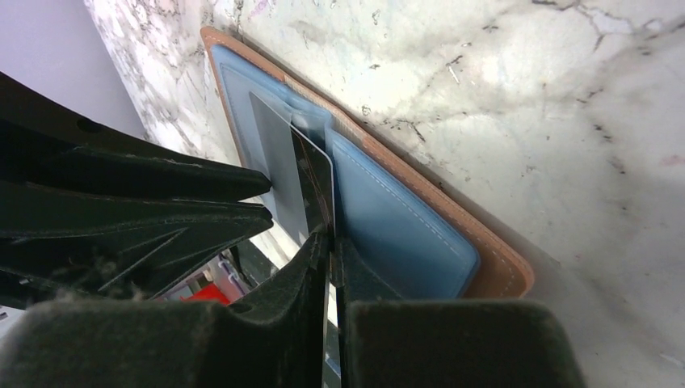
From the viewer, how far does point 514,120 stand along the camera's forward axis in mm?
70

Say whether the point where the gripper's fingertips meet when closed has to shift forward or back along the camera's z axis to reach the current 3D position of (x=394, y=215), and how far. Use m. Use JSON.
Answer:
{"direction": "back", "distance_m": 0.045}

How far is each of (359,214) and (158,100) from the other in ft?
1.122

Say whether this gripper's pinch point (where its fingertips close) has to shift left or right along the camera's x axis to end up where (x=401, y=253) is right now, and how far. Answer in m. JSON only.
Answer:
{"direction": "right", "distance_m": 0.023}

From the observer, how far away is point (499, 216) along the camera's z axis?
0.274 ft

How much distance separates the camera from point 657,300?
0.208 ft

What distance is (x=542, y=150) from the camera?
0.068m

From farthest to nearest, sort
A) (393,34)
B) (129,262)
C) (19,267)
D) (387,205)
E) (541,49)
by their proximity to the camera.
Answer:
1. (129,262)
2. (19,267)
3. (387,205)
4. (393,34)
5. (541,49)

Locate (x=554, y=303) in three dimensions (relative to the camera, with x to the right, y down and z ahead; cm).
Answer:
(5.0, 2.5, 8.2)

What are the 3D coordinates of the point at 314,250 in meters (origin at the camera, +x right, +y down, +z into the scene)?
(-0.010, 0.018, 0.117)

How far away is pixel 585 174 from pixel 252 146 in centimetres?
14.1

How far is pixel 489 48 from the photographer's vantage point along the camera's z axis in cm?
6.7

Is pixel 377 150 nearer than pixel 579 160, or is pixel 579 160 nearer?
pixel 579 160

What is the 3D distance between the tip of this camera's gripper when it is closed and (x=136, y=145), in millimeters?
96

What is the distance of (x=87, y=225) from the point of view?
5.02 inches

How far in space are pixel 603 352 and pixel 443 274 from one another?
3.9 cm

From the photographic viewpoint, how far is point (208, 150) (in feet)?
0.972

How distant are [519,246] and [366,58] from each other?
0.062m

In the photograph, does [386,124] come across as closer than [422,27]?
No

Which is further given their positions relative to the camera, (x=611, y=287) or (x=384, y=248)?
(x=384, y=248)

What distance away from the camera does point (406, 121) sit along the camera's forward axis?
0.094m

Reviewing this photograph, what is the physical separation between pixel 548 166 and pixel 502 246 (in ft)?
0.077

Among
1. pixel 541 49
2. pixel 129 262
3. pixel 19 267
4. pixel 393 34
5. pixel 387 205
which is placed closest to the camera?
pixel 541 49

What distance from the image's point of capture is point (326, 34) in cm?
10.4

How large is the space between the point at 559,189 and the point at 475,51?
0.032m

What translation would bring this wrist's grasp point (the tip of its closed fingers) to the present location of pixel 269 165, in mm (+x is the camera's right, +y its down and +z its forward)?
(-31, -33, 17)

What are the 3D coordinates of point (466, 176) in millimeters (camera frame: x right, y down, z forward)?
(30, -5, 86)
